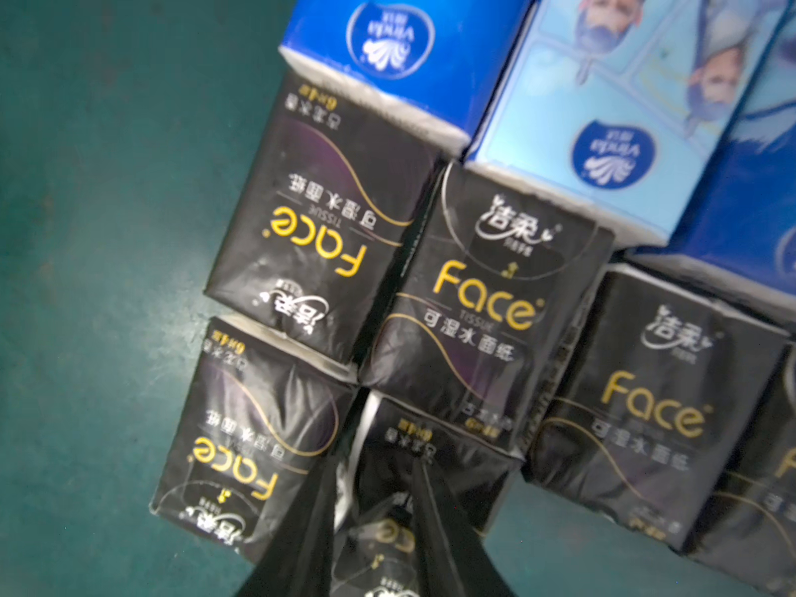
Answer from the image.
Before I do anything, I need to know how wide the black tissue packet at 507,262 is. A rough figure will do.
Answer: 4 cm.
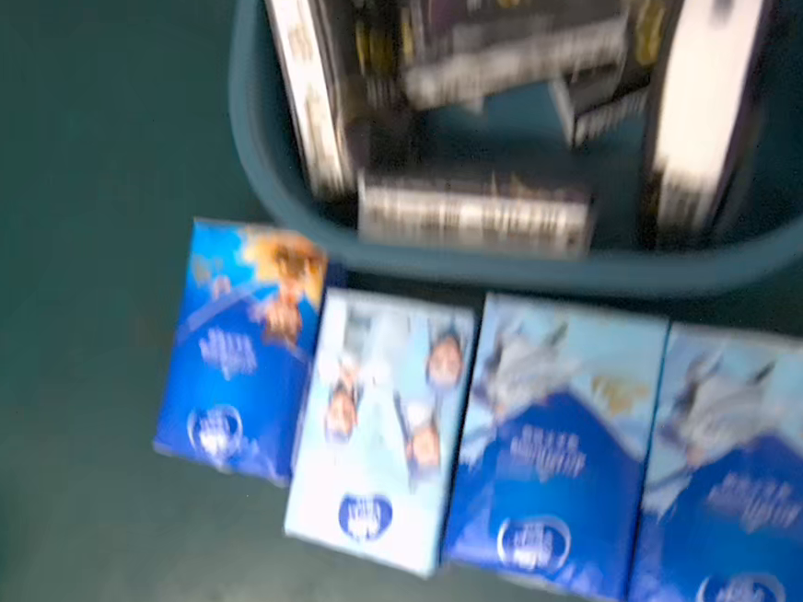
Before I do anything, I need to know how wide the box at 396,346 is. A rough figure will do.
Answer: 5 cm.
